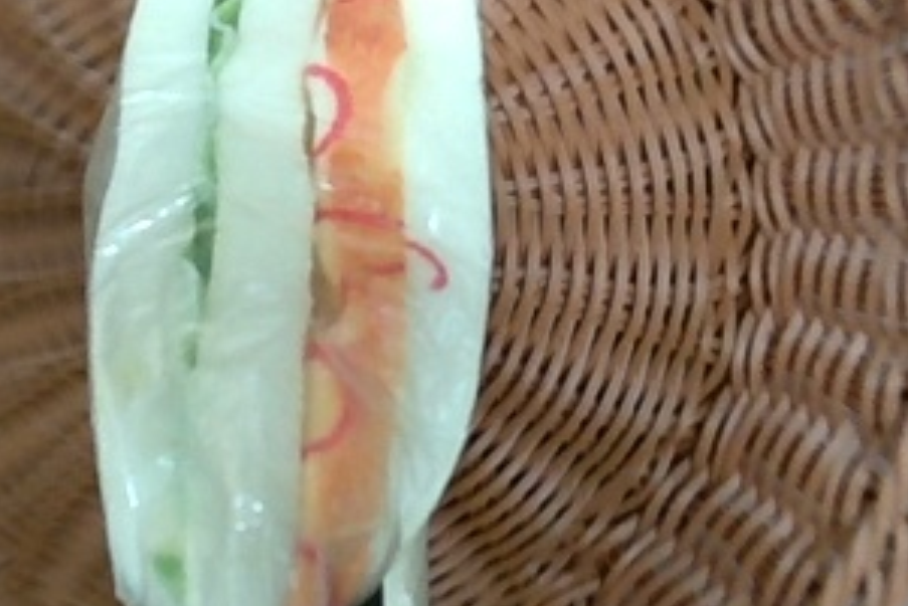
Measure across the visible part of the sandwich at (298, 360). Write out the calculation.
True size ≈ 4.5 cm
Opposite edges: (92, 360), (481, 360)
Size in the image = 481 - 92 = 389 px
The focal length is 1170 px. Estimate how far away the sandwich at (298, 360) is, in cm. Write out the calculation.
Depth = focal length * true size / size in the image = 1170 * 4.5 / 389 = 13.5 cm
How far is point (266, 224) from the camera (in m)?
0.139
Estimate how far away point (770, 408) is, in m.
0.253
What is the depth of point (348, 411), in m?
0.133
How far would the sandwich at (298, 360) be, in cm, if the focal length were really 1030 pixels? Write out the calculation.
Depth = focal length * true size / size in the image = 1030 * 4.5 / 389 = 11.9 cm
